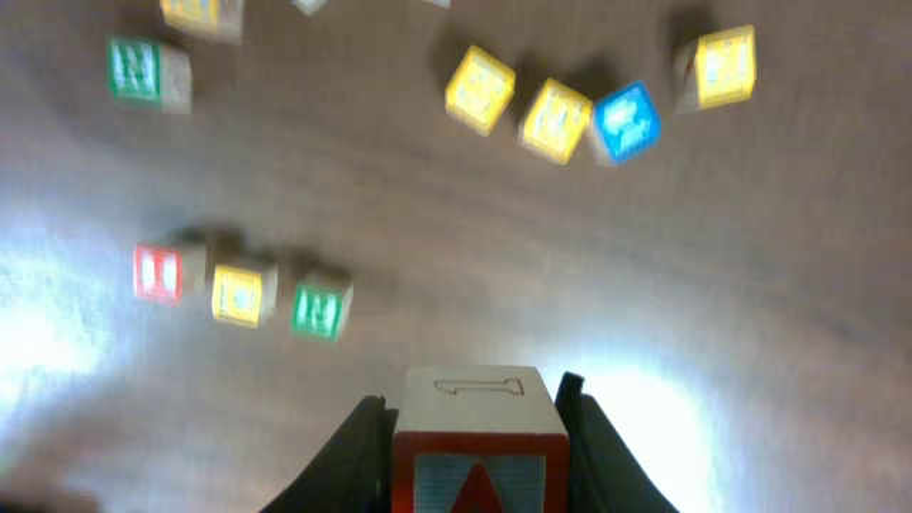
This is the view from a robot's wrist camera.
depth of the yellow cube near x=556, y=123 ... 0.268m
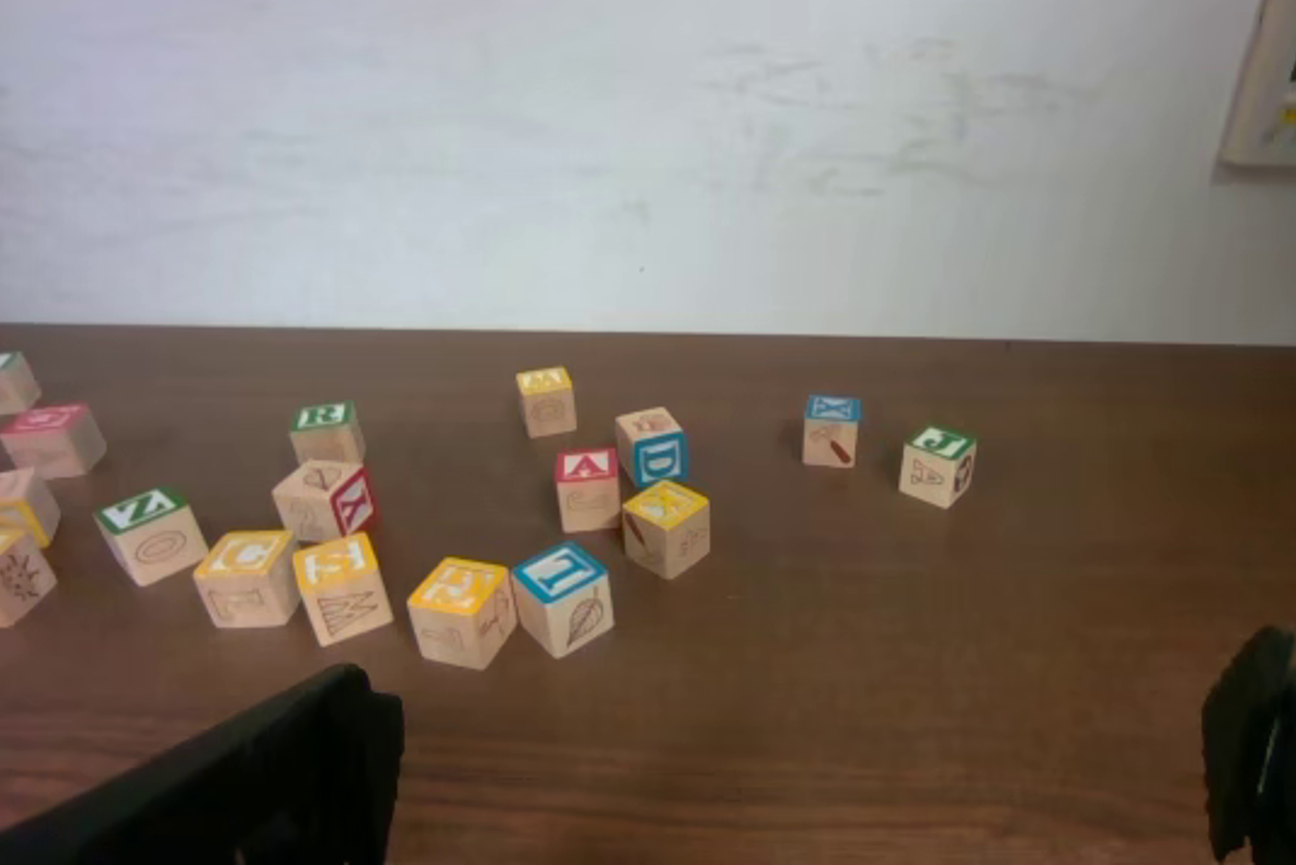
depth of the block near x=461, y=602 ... 0.314m
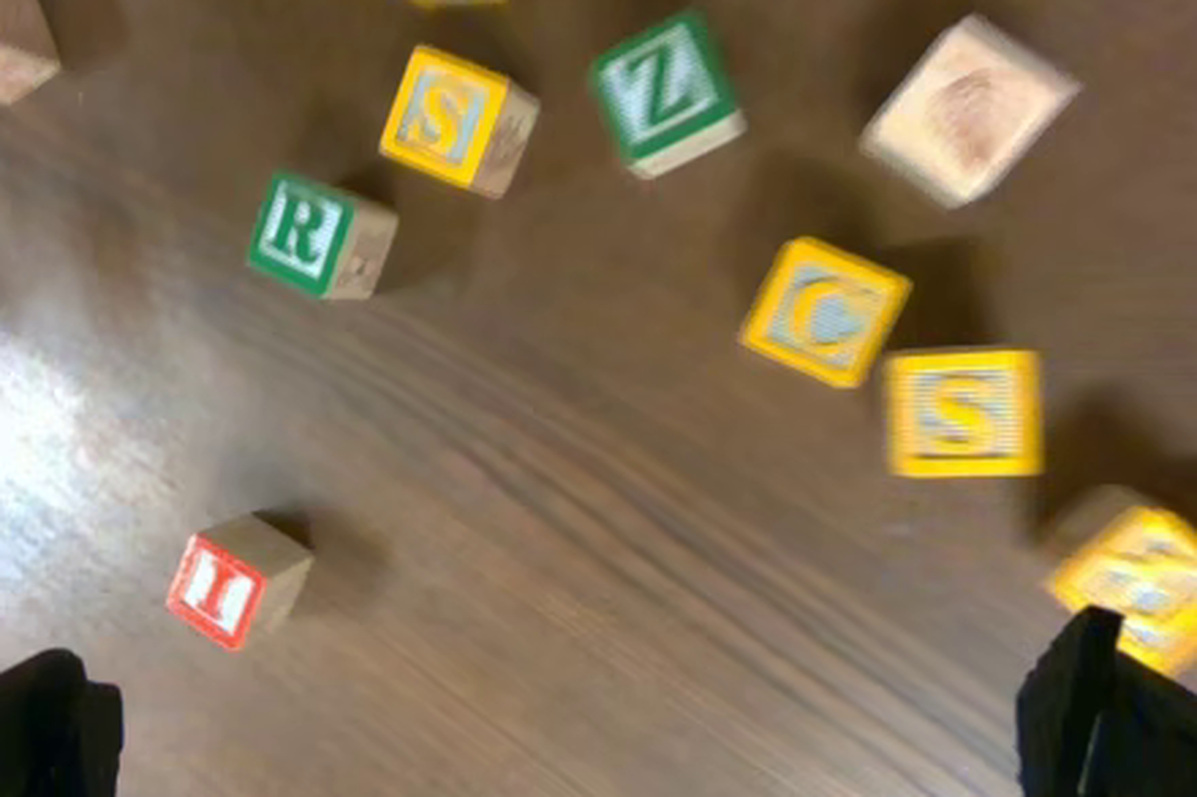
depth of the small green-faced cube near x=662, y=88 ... 0.228m
